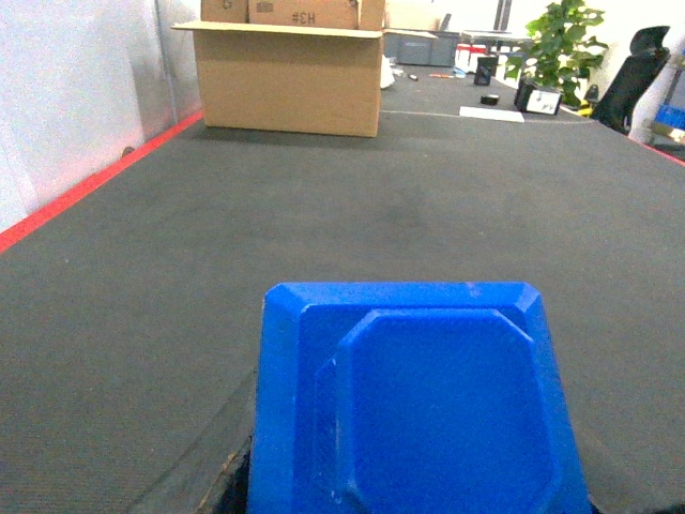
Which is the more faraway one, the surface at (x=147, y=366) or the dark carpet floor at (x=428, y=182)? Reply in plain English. The dark carpet floor at (x=428, y=182) is the farther one.
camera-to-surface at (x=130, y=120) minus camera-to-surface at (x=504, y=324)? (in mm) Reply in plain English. About 883 mm.
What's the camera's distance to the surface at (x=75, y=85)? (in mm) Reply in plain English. The surface at (x=75, y=85) sits about 766 mm away.
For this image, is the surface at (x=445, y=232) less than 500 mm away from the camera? no
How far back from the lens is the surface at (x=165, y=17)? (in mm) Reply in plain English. I'd say 1080 mm.
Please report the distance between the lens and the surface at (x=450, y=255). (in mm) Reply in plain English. 614 mm.
